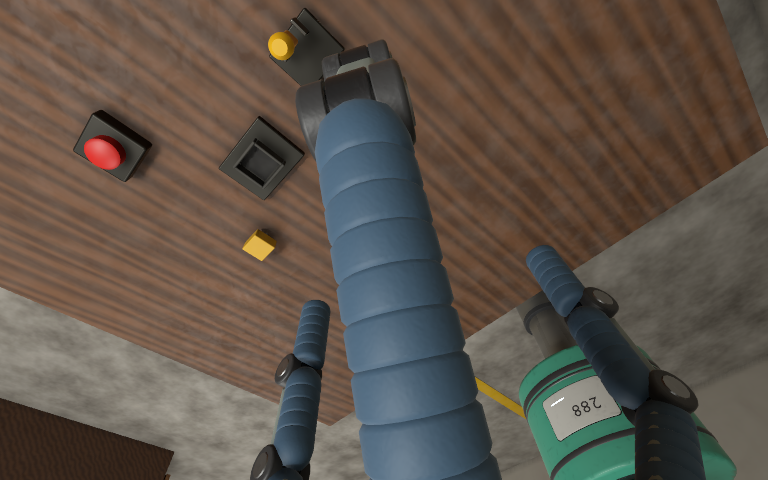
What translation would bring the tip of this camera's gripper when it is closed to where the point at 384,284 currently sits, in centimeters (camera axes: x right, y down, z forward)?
(-1.2, 1.1, -13.2)

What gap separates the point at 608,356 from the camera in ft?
0.425

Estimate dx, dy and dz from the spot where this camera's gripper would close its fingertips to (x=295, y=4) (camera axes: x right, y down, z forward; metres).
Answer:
(-0.145, -0.346, 0.359)

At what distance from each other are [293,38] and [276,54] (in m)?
0.057

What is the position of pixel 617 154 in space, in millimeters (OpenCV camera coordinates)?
(458, -168, 702)

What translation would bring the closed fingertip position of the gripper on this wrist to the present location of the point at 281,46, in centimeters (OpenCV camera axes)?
(-14.5, -24.6, 28.8)

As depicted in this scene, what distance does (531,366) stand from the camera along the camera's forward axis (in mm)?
2510

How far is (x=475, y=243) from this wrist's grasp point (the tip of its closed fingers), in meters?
0.660

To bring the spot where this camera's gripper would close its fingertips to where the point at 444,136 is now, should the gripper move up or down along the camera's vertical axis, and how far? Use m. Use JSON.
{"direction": "up", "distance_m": 0.186}

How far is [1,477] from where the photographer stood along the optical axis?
2174 millimetres

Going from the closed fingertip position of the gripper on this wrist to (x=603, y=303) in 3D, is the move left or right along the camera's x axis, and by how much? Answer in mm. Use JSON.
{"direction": "right", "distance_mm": 79}

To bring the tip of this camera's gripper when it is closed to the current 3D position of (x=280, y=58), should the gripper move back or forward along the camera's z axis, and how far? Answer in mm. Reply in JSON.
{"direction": "forward", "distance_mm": 300}

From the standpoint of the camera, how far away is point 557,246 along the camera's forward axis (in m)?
0.825

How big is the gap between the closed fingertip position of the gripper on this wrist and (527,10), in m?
0.558

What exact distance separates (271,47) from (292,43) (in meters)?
0.028

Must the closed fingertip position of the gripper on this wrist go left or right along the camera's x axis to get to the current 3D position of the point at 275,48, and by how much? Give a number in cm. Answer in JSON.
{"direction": "left", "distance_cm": 15.3}

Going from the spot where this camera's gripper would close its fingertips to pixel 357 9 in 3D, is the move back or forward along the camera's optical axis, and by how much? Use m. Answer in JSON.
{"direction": "forward", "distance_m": 0.367}

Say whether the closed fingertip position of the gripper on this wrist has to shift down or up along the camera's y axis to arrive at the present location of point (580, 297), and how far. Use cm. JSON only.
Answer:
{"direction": "down", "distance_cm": 3.0}

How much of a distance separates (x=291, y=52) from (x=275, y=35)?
0.086ft

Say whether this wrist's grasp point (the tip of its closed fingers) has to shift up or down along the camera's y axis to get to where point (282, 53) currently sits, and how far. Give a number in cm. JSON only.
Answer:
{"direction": "up", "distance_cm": 23.9}
